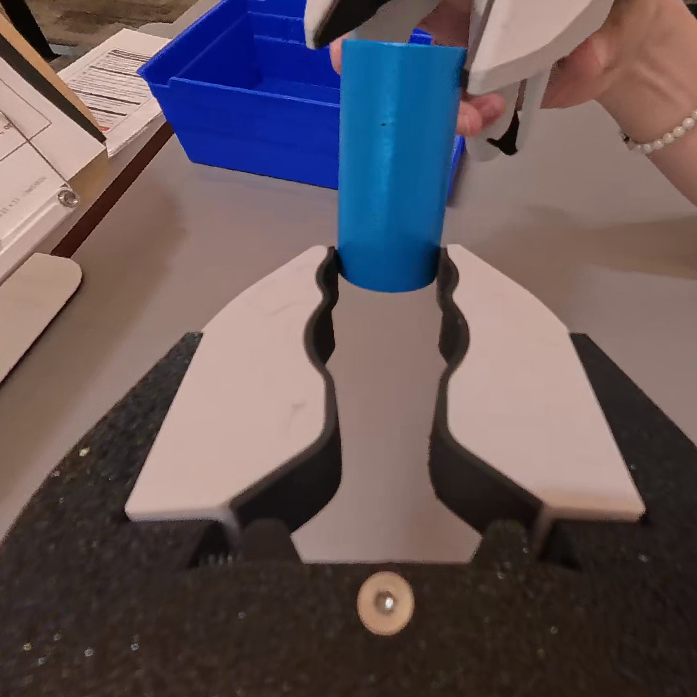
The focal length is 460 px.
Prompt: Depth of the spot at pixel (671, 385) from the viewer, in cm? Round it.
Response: About 33 centimetres

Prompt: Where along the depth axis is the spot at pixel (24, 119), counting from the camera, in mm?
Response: About 300 millimetres

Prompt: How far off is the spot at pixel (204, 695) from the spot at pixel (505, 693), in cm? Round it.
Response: About 3 centimetres

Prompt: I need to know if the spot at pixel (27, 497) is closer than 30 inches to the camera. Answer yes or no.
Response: Yes

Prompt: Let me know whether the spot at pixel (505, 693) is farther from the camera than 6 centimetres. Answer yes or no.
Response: No

